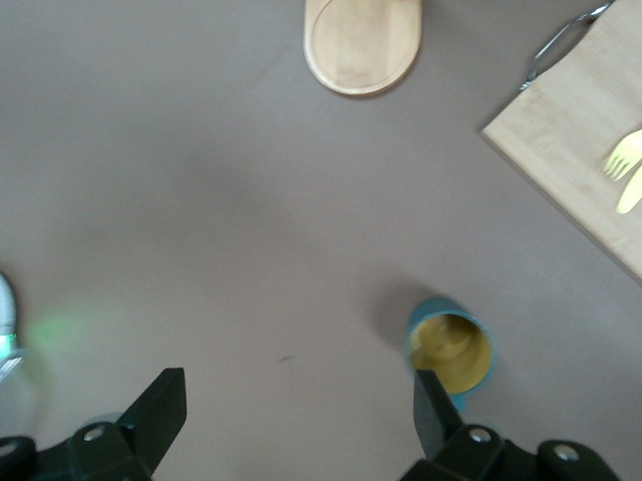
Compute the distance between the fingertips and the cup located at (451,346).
roughly 33.1cm
